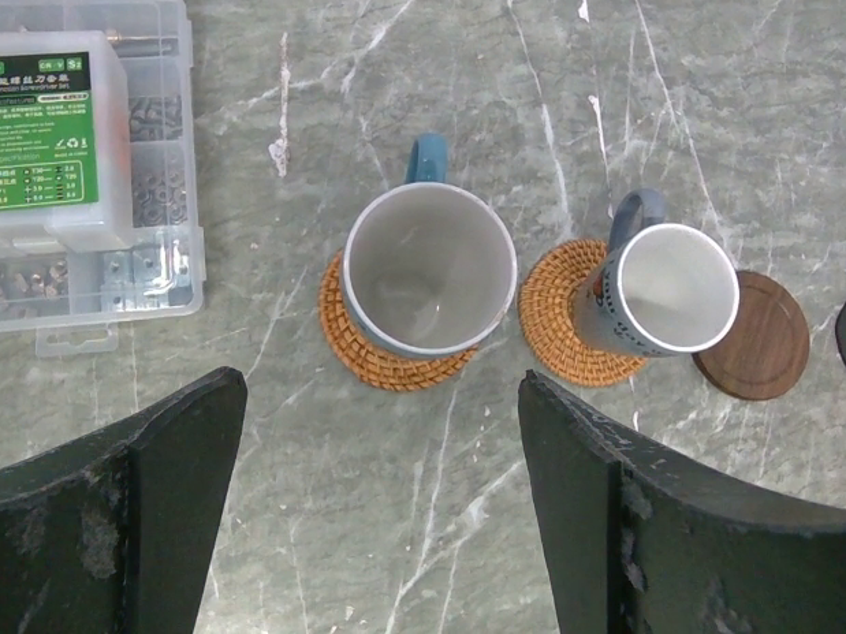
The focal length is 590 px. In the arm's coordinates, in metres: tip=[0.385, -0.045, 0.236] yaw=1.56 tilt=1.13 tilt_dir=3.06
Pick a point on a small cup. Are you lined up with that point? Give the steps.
Small cup: pixel (656, 298)
Going straight down, the gripper lands at: (340, 420)
Gap right in the image ≈ 0.186 m
Gap up in the image ≈ 0.073 m
Image right, in the arm's axes = (cos(yaw), sin(yaw)) = (cos(1.56), sin(1.56)) = (0.011, 1.000)
Image up, in the arm's axes = (-sin(yaw), cos(yaw)) = (-1.000, 0.011)
Move = gap right · image right + gap up · image up = 0.186 · (0.011, 1.000) + 0.073 · (-1.000, 0.011) = (-0.071, 0.187) m
Target = tip + move = (0.385, -0.045) + (-0.071, 0.187) = (0.314, 0.142) m
Length of the move = √((-0.071)² + 0.187²) = 0.200 m
Lined up (within 0.02 m)? 0.200 ≥ 0.02, so no
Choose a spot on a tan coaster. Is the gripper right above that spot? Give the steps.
Tan coaster: pixel (576, 361)
Going straight down, the gripper lands at: (340, 420)
Gap right in the image ≈ 0.152 m
Gap up in the image ≈ 0.040 m
Image right, in the arm's axes = (cos(yaw), sin(yaw)) = (cos(1.56), sin(1.56)) = (0.011, 1.000)
Image up, in the arm's axes = (-sin(yaw), cos(yaw)) = (-1.000, 0.011)
Move = gap right · image right + gap up · image up = 0.152 · (0.011, 1.000) + 0.040 · (-1.000, 0.011) = (-0.038, 0.152) m
Target = tip + move = (0.385, -0.045) + (-0.038, 0.152) = (0.347, 0.107) m
Length of the move = √((-0.038)² + 0.152²) = 0.157 m
Lined up (within 0.02 m)? 0.157 ≥ 0.02, so no
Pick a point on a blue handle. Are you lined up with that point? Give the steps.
Blue handle: pixel (644, 202)
Going straight down, the gripper lands at: (340, 420)
Gap right in the image ≈ 0.163 m
Gap up in the image ≈ 0.119 m
Image right, in the arm's axes = (cos(yaw), sin(yaw)) = (cos(1.56), sin(1.56)) = (0.011, 1.000)
Image up, in the arm's axes = (-sin(yaw), cos(yaw)) = (-1.000, 0.011)
Move = gap right · image right + gap up · image up = 0.163 · (0.011, 1.000) + 0.119 · (-1.000, 0.011) = (-0.117, 0.164) m
Target = tip + move = (0.385, -0.045) + (-0.117, 0.164) = (0.268, 0.119) m
Length of the move = √((-0.117)² + 0.164²) = 0.201 m
Lined up (within 0.02 m)? 0.201 ≥ 0.02, so no
